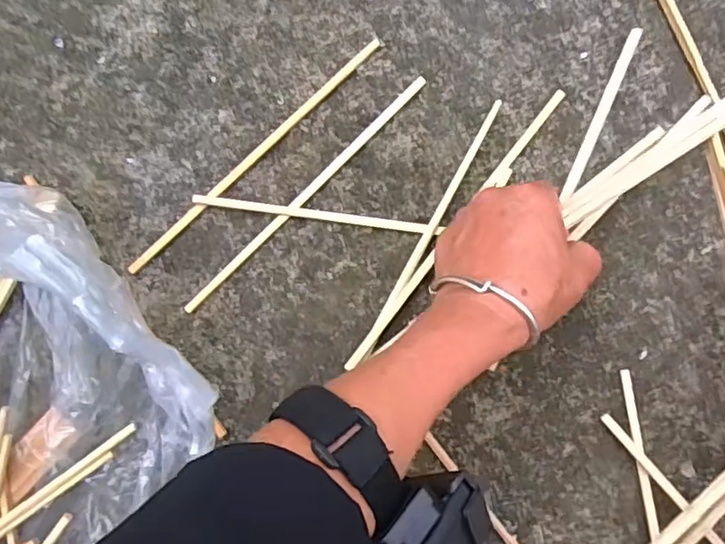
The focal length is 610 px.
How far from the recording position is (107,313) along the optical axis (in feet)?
1.03

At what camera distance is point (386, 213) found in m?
0.42

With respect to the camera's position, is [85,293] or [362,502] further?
[85,293]

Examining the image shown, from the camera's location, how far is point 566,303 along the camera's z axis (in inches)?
13.19

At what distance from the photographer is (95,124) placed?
0.44m

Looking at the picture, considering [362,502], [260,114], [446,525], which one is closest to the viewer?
[362,502]

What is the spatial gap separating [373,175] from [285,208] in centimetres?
6.5

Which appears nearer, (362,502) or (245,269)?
(362,502)

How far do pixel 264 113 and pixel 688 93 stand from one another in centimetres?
28.2

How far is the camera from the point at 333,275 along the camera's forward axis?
426 mm

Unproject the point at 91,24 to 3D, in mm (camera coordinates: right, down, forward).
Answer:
(-194, -177, 436)

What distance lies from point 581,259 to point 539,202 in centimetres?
4.5

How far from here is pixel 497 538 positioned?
42.2cm

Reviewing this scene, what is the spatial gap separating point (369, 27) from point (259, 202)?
14.1cm

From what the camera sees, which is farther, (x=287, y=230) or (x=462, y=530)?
(x=287, y=230)

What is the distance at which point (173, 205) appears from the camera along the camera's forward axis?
43.4 cm

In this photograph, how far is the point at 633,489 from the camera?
0.41 meters

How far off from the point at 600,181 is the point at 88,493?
40.3cm

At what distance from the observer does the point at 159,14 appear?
0.43m

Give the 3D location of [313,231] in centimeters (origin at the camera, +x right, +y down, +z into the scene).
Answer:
(-3.4, -2.8, 42.6)

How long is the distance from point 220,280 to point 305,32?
7.19 inches

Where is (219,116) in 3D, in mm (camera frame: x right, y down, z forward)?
(-100, -109, 430)

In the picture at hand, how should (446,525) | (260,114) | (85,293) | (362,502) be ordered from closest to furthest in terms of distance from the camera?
(362,502) → (446,525) → (85,293) → (260,114)
